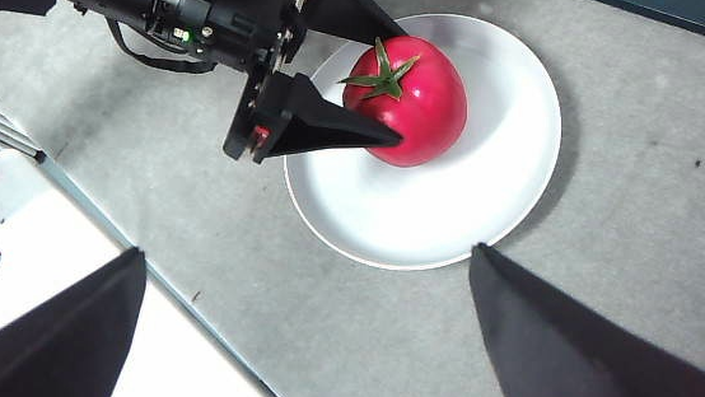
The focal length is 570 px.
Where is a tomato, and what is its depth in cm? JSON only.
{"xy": [412, 102], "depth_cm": 32.7}
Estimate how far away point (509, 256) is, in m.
0.34
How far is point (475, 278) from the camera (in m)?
0.12
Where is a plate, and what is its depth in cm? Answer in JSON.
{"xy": [500, 164], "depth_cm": 36.2}
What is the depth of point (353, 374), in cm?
35.0
